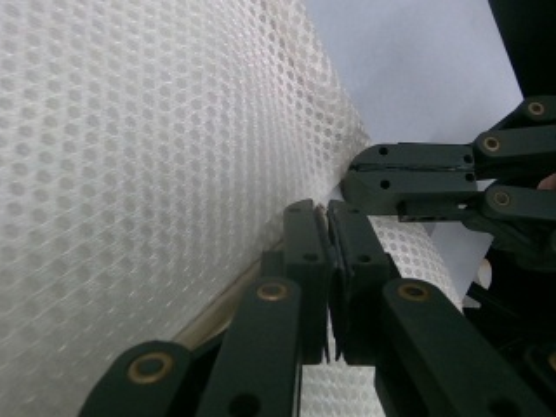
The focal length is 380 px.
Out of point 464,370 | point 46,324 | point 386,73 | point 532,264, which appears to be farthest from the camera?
point 386,73

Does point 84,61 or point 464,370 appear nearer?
point 464,370

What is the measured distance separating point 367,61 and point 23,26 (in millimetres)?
122

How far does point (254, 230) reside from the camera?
3.70 inches

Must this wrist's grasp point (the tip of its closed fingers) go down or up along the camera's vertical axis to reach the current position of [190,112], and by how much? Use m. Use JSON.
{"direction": "up", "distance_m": 0.033}

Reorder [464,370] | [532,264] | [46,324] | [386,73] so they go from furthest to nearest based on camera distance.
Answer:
1. [386,73]
2. [532,264]
3. [46,324]
4. [464,370]

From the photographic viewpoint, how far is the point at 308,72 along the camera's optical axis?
12.4cm

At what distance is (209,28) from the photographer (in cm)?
10.8

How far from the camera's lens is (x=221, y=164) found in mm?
103

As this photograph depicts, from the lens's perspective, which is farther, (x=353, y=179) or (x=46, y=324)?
(x=353, y=179)

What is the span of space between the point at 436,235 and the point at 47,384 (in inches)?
6.15

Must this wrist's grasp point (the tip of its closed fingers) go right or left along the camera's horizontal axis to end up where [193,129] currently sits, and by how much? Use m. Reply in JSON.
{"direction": "left", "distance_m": 0.034}

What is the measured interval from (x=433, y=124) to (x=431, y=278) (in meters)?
0.084

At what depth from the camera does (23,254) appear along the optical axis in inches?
2.92

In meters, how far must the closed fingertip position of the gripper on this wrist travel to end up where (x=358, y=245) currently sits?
0.032

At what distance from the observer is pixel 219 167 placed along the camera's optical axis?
4.03 inches

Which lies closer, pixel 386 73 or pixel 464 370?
pixel 464 370

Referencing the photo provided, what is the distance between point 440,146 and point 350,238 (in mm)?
59

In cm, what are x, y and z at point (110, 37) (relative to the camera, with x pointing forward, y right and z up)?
(9.1, -4.0, 4.1)

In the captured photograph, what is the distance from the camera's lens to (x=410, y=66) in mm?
178

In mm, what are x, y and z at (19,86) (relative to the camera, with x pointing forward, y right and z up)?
(78, -53, 25)

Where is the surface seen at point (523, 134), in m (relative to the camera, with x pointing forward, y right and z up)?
(0.120, 0.080, 0.024)

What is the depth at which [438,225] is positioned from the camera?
0.175m

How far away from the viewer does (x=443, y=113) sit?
19.3 cm

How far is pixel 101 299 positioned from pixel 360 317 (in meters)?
0.055

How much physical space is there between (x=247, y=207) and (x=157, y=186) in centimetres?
2.6

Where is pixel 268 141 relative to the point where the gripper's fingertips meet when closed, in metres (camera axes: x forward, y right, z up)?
(0.000, -0.015, 0.028)
